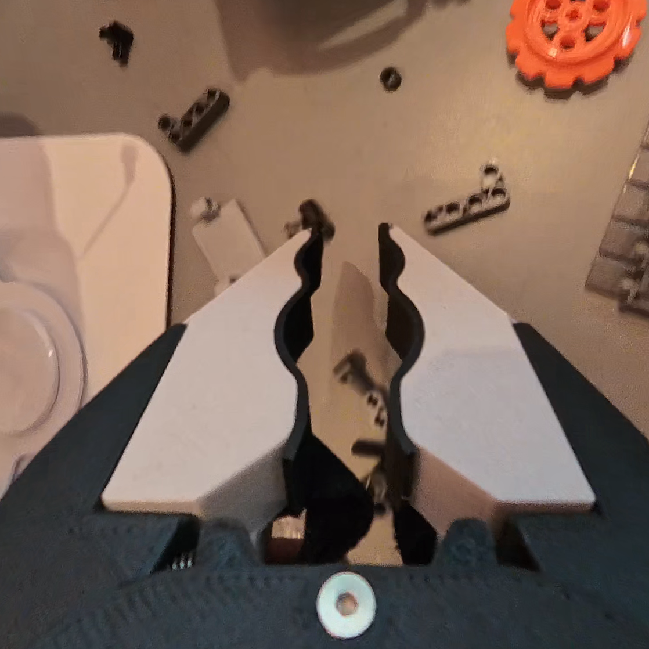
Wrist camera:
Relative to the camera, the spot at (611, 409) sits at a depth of 3.0 inches.
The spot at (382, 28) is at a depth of 6.5 inches.
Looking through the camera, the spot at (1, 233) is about 9.5 inches away.
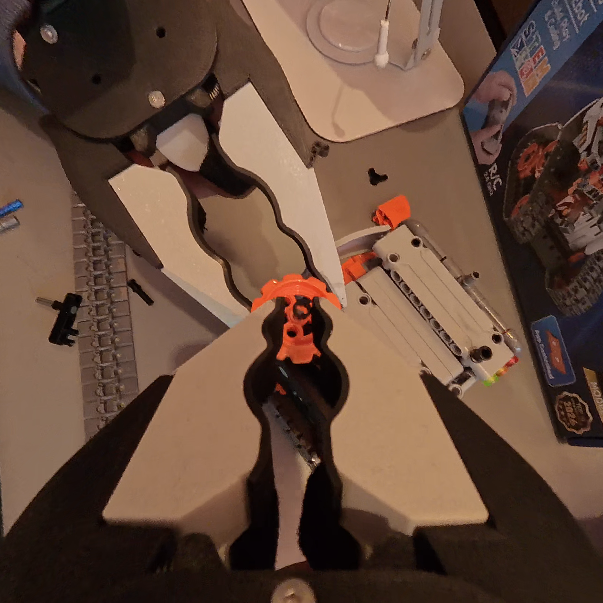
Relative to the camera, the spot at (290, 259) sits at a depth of 12.8 inches.
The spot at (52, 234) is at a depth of 12.2 inches.
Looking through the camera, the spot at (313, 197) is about 6.8 inches away.
